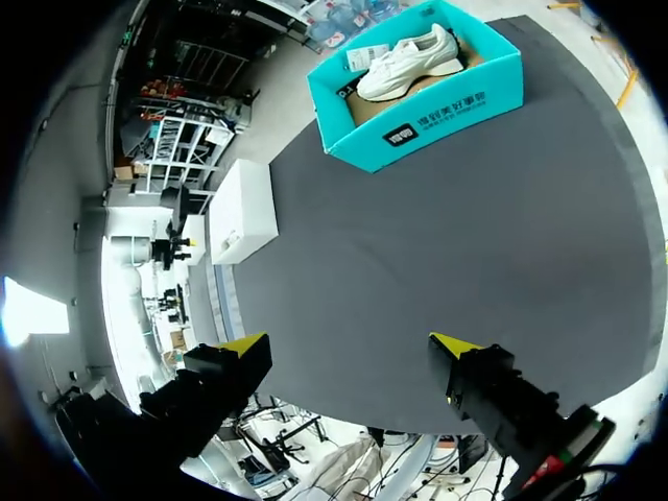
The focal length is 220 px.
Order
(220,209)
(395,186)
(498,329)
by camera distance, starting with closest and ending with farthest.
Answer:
(498,329) → (395,186) → (220,209)

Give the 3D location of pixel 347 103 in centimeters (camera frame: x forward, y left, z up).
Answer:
(52.3, 0.8, 44.3)

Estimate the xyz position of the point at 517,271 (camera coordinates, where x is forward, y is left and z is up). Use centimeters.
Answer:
(31.2, -30.3, -2.7)

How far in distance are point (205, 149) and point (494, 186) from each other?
476.9 cm

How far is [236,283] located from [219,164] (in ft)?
11.795

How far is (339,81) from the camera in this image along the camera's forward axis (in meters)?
0.455

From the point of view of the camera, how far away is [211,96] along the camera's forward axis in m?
2.251

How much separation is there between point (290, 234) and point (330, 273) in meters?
0.212

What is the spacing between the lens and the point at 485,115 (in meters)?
0.301

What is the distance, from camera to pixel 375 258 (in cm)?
50.0

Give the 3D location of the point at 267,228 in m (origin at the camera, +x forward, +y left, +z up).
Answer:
(0.702, 0.278, 0.098)

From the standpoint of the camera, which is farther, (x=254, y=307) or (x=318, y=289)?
(x=254, y=307)

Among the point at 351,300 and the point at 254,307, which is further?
the point at 254,307

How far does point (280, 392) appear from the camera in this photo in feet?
2.670

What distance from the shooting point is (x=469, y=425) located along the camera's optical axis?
0.344 metres

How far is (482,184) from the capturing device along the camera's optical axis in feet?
1.125

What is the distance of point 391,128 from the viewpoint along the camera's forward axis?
1.107 ft

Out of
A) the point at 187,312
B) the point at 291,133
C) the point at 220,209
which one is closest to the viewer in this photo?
the point at 220,209

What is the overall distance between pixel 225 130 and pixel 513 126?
3.765 m

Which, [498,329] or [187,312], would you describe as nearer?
[498,329]

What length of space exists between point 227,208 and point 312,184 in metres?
0.364

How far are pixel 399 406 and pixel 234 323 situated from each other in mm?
981

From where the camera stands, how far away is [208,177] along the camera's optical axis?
3.803 m
